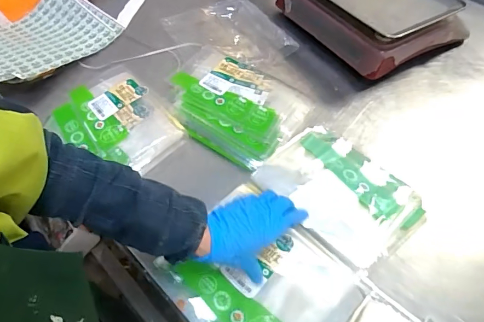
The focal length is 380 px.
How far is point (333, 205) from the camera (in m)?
0.624
